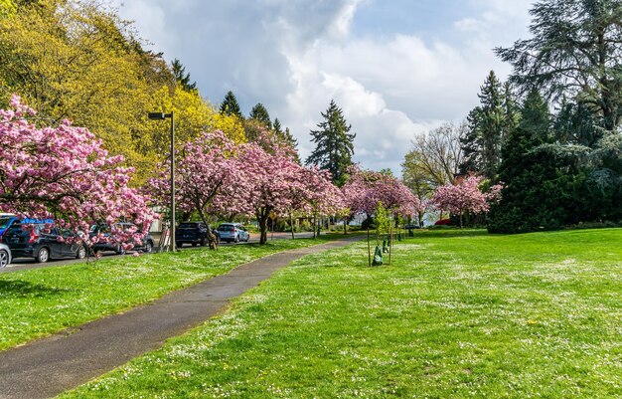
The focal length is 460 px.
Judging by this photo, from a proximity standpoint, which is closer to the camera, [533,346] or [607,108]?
[533,346]

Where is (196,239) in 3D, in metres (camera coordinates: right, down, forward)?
(-8.82, 3.05, 35.00)

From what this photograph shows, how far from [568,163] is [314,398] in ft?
159

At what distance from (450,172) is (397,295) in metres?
69.3

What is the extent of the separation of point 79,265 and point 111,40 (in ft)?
59.7

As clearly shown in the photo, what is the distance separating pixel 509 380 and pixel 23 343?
7.89m

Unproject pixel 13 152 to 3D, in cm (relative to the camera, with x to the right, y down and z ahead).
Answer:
(-754, -118, 1154)

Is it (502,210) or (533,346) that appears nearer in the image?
(533,346)

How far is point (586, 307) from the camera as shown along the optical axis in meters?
9.59

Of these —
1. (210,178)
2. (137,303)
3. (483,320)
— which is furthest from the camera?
(210,178)

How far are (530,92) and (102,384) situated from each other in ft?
148

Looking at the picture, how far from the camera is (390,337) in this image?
25.0 ft

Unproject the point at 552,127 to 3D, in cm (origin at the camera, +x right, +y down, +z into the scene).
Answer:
(2240, -662, 4219)

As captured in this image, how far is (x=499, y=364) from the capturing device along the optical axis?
6.05 metres

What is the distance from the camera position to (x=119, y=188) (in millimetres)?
13453

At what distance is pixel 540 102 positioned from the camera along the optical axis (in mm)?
41938

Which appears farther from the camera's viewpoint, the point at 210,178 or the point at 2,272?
the point at 210,178

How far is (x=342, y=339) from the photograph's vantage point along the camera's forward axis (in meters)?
7.55

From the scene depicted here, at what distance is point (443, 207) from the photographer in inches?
2450

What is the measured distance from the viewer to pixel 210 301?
12094 mm

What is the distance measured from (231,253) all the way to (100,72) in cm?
1430

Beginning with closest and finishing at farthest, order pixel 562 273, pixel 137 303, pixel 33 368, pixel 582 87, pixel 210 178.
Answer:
pixel 33 368 < pixel 137 303 < pixel 562 273 < pixel 210 178 < pixel 582 87

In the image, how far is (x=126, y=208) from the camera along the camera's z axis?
1350 centimetres
